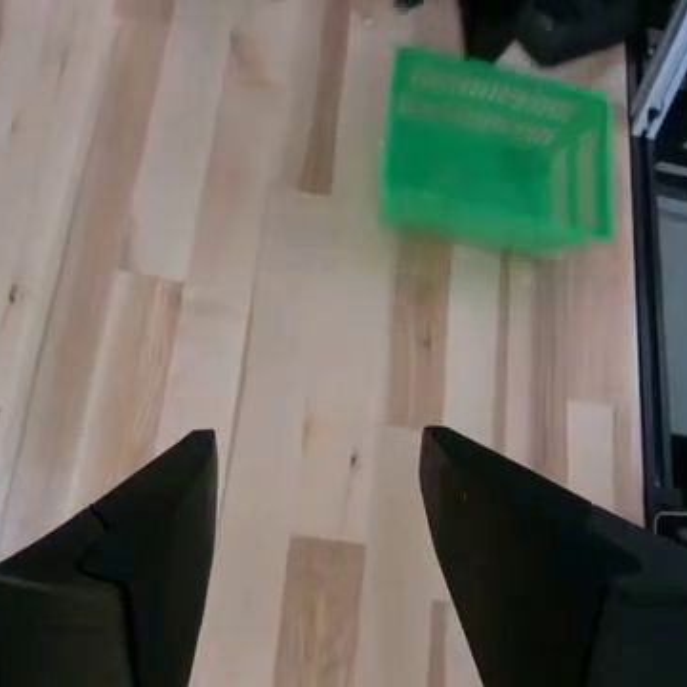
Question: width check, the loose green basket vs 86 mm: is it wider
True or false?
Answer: true

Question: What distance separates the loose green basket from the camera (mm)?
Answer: 473

